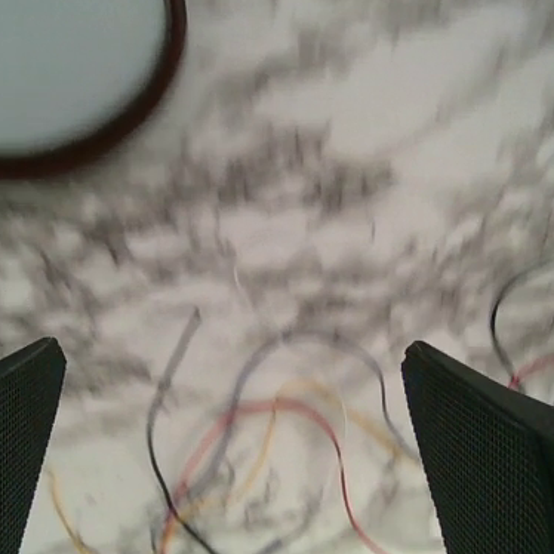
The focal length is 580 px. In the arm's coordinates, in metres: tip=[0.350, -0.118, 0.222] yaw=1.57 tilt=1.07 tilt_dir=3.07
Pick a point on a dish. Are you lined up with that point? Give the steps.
Dish: at (11, 39)
Where the gripper would land if it went straight down: (184, 370)
Error right in the image ≈ -0.108 m
Error up in the image ≈ 0.194 m
Image right, in the arm's axes = (cos(yaw), sin(yaw)) = (cos(1.57), sin(1.57)) = (0.001, 1.000)
Image up, in the arm's axes = (-sin(yaw), cos(yaw)) = (-1.000, 0.001)
Move = error right × image right + error up × image up = -0.108 × (0.001, 1.000) + 0.194 × (-1.000, 0.001) = (-0.194, -0.108) m
Goal = tip + move = (0.350, -0.118) + (-0.194, -0.108) = (0.156, -0.226) m
Length of the move = √((-0.194)² + (-0.108)²) = 0.222 m
Lined up (within 0.02 m)? 0.222 ≥ 0.02, so no
